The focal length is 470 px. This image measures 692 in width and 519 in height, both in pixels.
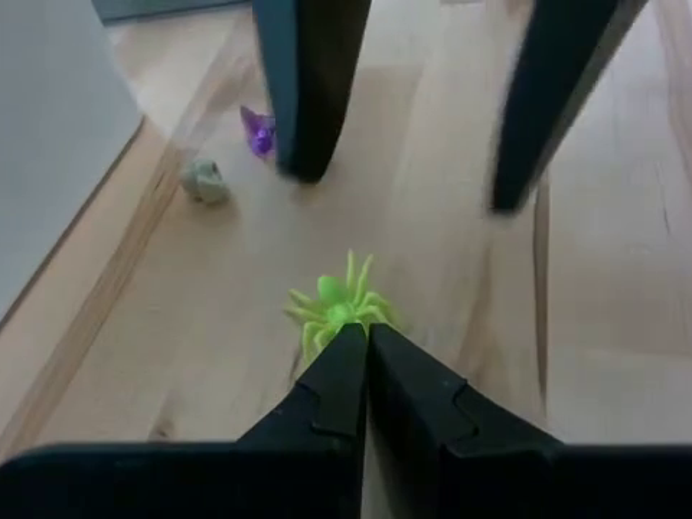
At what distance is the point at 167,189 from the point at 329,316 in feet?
0.281

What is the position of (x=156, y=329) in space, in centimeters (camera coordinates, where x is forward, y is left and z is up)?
(12.9, 5.3, -2.0)

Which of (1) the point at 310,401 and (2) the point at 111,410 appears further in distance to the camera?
(2) the point at 111,410

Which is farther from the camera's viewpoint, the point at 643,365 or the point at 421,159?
the point at 421,159

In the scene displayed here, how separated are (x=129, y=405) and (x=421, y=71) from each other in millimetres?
148

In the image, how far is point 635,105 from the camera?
14.2 cm

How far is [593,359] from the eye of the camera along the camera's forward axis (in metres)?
0.101

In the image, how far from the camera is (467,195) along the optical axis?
0.442 feet

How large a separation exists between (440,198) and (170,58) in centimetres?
16.7

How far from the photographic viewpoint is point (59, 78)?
5.95 inches

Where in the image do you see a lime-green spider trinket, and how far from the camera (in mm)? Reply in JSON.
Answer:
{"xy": [336, 309], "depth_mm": 118}

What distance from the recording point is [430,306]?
4.56 inches

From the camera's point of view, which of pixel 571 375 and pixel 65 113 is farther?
pixel 65 113

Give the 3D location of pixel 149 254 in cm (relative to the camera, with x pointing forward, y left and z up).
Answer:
(14.7, 6.3, 0.2)

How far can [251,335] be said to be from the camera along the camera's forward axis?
0.398ft

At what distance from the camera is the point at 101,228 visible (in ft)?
0.525

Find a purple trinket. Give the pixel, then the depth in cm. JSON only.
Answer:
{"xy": [257, 131], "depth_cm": 16.6}

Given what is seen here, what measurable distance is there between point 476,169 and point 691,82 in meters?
0.070

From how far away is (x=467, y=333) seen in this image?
11.0cm

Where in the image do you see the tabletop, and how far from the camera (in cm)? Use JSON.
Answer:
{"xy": [639, 260], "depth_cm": 11.2}
